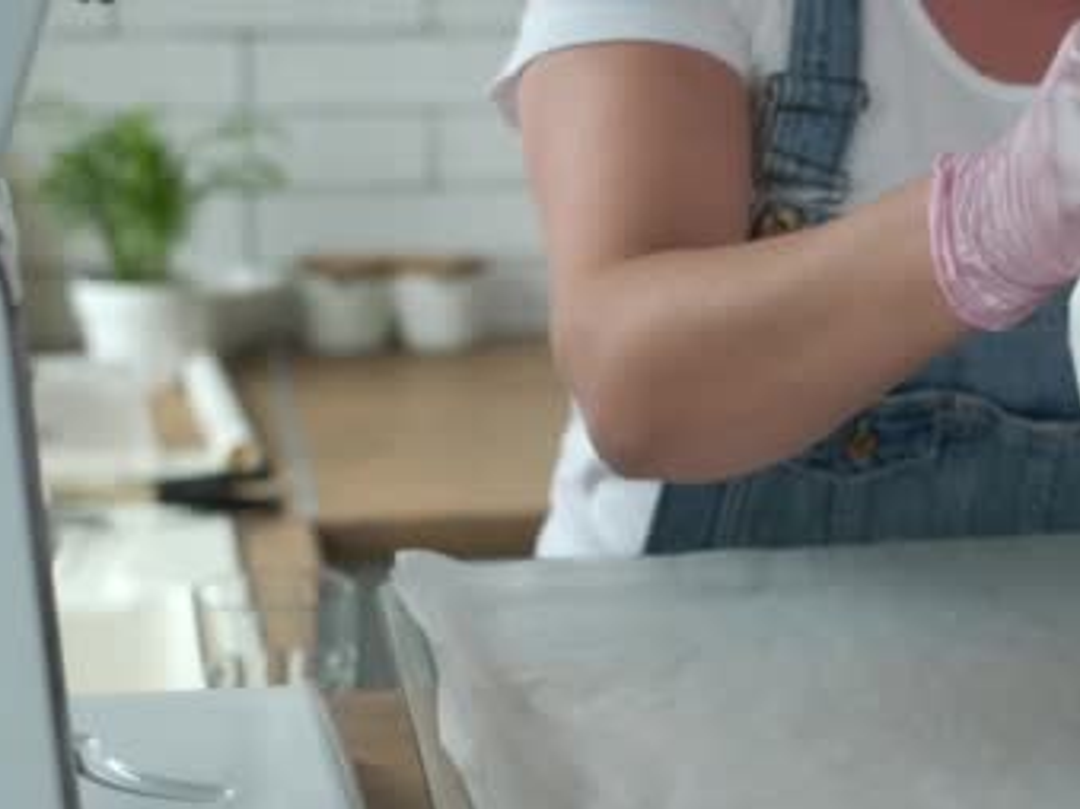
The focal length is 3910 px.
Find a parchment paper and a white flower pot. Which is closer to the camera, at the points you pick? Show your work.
Parchment paper: pixel (855, 702), depth ≈ 164.3 cm
White flower pot: pixel (141, 323), depth ≈ 292.1 cm
Compare the depths: 164.3 < 292.1
Answer: parchment paper
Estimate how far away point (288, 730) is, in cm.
152.9
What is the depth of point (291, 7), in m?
2.99
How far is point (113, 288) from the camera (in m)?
2.93
